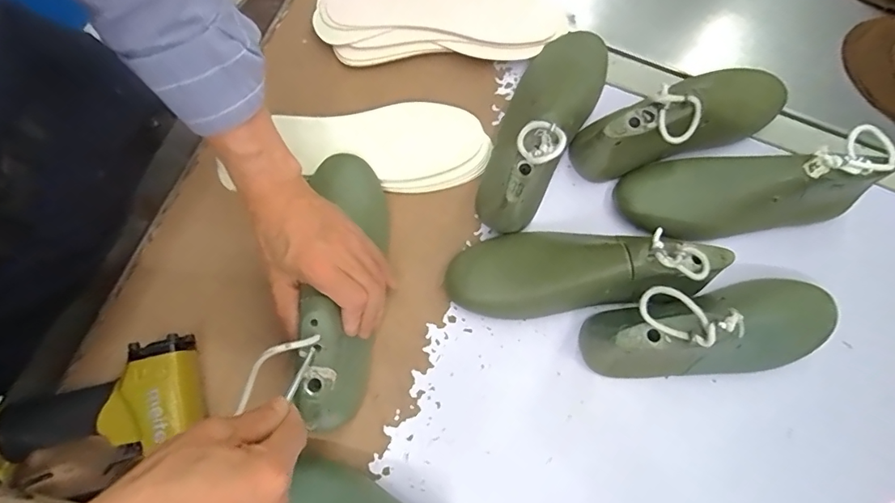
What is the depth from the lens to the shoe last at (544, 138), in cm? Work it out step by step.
Edge pixels: (588, 32), (489, 228)
Physical span across the view ≈ 21.3 cm
Span in pixels = √((588 - 489)² + (228 - 32)²) = 220 px
Focal length ≈ 480 px
Depth = focal length · physical span / span in pixels = 480 · 21.3 / 220 = 46.5 cm
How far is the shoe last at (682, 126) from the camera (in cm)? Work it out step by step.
Edge pixels: (568, 153), (786, 88)
Physical span across the view ≈ 22.8 cm
Span in pixels = √((786 - 568)² + (153 - 88)²) = 227 px
Depth = focal length · physical span / span in pixels = 480 · 22.8 / 227 = 48.2 cm
